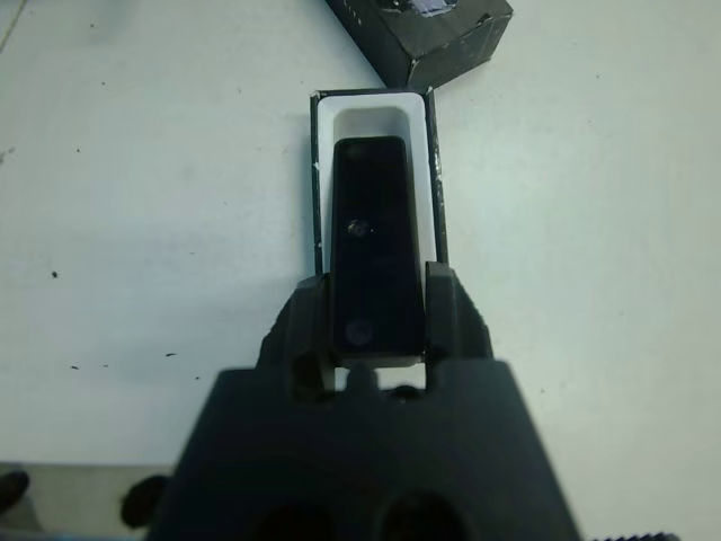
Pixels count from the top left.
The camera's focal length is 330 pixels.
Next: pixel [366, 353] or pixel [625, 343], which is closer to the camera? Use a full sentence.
Between pixel [366, 353] and pixel [625, 343], the one that comes first in depth is pixel [366, 353].

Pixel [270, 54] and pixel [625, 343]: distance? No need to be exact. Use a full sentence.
A string stretched from pixel [270, 54] to pixel [625, 343] would measure 21 centimetres.

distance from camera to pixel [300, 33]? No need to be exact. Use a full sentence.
The photo places pixel [300, 33] at a depth of 16 centimetres.

